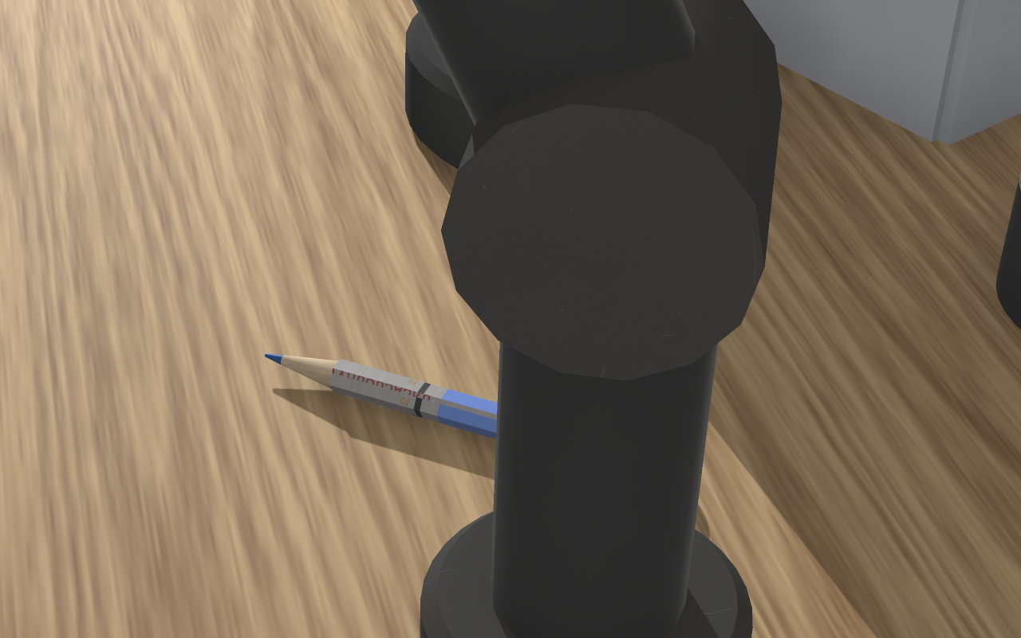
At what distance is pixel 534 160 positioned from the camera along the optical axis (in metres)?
0.324

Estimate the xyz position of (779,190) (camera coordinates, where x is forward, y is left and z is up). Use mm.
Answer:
(648, -97, 46)

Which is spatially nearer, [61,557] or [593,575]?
[593,575]

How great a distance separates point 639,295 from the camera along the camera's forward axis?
33.7 centimetres

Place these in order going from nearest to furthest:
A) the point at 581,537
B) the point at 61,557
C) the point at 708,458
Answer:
the point at 581,537, the point at 61,557, the point at 708,458

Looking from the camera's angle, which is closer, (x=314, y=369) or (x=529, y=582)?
(x=529, y=582)

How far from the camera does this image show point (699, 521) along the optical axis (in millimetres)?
500

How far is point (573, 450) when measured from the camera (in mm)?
373

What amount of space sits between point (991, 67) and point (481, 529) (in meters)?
0.332

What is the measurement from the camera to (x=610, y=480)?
376mm

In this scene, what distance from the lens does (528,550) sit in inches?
15.55

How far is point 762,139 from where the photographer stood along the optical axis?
13.42 inches

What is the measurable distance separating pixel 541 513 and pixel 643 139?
0.102m

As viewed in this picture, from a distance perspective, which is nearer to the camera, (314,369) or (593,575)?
(593,575)

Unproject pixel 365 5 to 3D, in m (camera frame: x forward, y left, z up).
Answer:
(0.762, 0.061, 0.132)

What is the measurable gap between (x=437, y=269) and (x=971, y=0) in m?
0.219

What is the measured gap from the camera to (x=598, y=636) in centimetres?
40.1

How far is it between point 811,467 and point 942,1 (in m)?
0.218

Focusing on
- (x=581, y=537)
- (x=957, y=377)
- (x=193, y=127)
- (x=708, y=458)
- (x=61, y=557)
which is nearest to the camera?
(x=581, y=537)

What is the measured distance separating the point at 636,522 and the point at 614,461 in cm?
1.9

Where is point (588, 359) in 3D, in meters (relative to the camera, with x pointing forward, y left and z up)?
(0.347, -0.015, -0.008)

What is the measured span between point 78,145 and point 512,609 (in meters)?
0.321

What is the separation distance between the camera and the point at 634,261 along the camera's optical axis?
1.091ft
